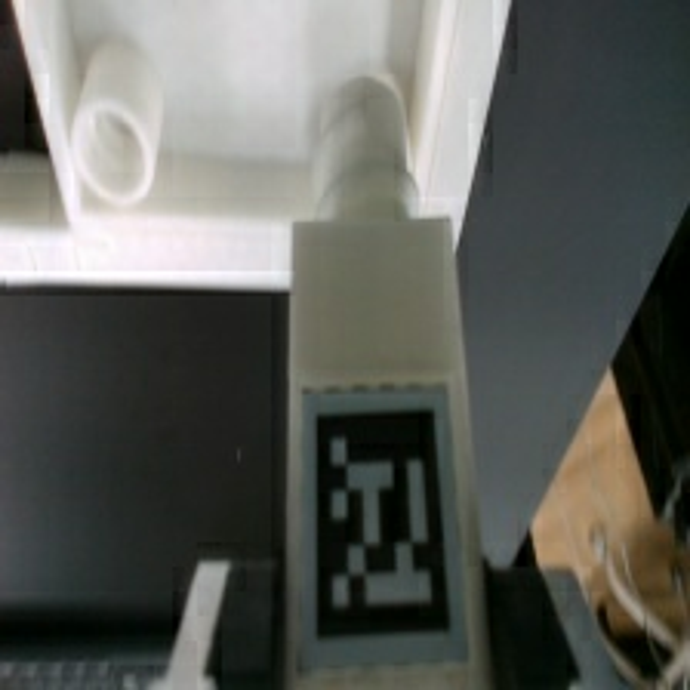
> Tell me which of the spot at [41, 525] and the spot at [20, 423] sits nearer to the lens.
The spot at [20, 423], it seems.
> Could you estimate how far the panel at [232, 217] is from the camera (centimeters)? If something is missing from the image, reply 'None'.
Maybe 23.1 cm.
